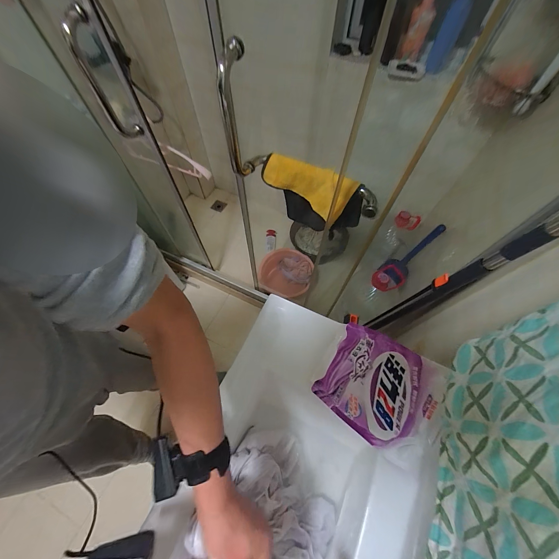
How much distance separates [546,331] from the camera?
8.61 inches

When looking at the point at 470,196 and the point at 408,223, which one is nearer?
the point at 470,196

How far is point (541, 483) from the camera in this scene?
0.579 feet

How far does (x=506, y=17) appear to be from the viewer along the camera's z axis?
63.1 cm

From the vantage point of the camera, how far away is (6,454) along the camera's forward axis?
300 millimetres

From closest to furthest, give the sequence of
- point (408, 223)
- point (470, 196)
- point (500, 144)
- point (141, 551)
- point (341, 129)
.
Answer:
point (141, 551) < point (500, 144) < point (470, 196) < point (408, 223) < point (341, 129)

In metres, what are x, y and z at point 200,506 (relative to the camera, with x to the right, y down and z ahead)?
(-0.096, 0.276, 0.293)

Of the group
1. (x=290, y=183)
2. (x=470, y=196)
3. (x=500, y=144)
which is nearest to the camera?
(x=290, y=183)

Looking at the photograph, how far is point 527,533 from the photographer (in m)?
0.173

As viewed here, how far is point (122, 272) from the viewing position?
0.230m

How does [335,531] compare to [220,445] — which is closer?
[220,445]

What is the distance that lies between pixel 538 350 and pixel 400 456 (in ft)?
1.274

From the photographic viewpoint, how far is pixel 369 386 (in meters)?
0.507

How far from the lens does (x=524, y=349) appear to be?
22.4 centimetres

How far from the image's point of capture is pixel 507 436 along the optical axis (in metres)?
0.203

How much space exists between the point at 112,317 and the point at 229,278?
1338mm

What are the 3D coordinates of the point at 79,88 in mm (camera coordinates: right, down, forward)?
(-628, -601, 756)

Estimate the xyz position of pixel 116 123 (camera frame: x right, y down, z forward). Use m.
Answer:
(-0.479, -0.458, 0.708)

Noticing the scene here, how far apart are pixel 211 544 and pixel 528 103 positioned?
1.206m

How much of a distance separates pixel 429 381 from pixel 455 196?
887 mm

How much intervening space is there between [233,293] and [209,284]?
0.584 feet

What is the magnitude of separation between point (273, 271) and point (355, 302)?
1.946 feet

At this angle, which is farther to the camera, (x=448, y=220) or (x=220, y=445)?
(x=448, y=220)
